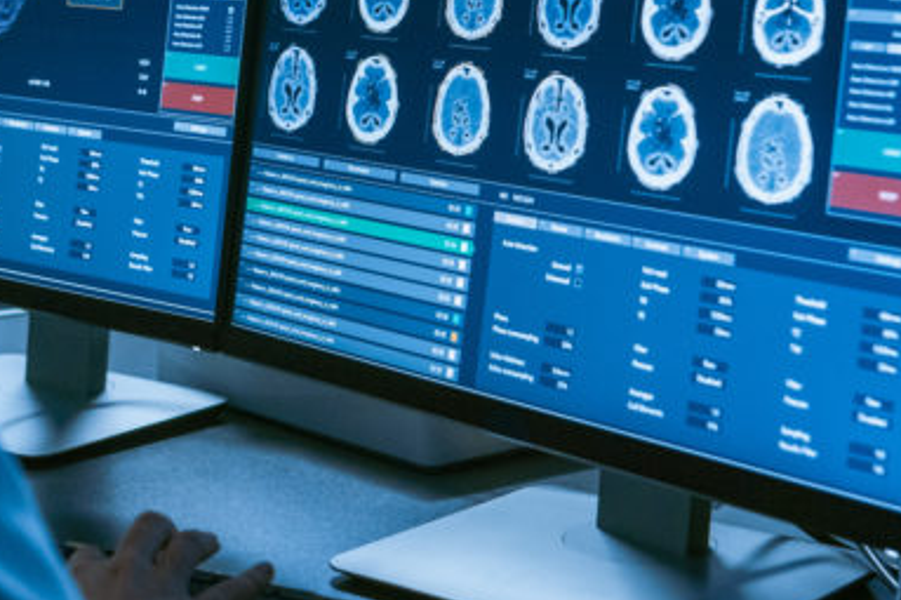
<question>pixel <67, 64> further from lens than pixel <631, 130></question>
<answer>Yes.</answer>
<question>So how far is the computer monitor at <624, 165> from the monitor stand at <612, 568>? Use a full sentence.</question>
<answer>In the real scene, the computer monitor at <624, 165> and the monitor stand at <612, 568> are separated by 0.24 m, point to point.</answer>
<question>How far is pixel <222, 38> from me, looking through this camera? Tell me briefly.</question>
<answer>Pixel <222, 38> is at a depth of 1.64 m.</answer>
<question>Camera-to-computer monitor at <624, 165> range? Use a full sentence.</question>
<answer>From the lens, the computer monitor at <624, 165> is about 1.42 m away.</answer>
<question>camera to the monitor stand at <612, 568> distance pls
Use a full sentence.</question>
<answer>From the viewpoint of this photo, the monitor stand at <612, 568> is 1.44 m away.</answer>
